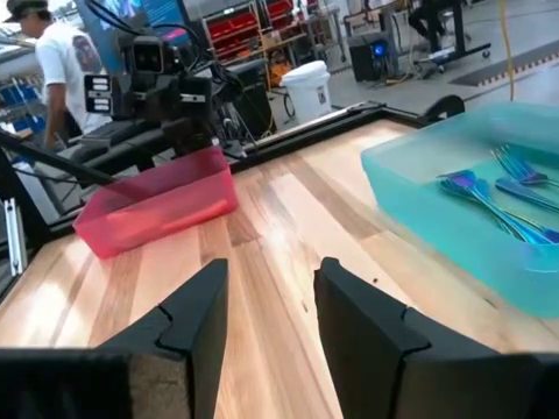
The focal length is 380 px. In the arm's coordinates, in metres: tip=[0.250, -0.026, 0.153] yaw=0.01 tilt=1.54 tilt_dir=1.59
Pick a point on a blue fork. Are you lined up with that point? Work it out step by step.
Blue fork: at (518, 169)
Spot straight below the gripper: below the picture
Error right in the picture ≈ 0.268 m
Error up in the picture ≈ 0.305 m
Picture right, in the arm's axes = (cos(yaw), sin(yaw)) = (cos(0.01), sin(0.01)) = (1.000, 0.010)
Picture up, in the arm's axes = (-sin(yaw), cos(yaw)) = (-0.010, 1.000)
Move = error right × picture right + error up × picture up = 0.268 × (1.000, 0.010) + 0.305 × (-0.010, 1.000) = (0.265, 0.308) m
Goal = tip + move = (0.250, -0.026) + (0.265, 0.308) = (0.515, 0.282) m
Length of the move = √(0.265² + 0.308²) = 0.406 m
Lined up (within 0.02 m)? 0.406 ≥ 0.02, so no
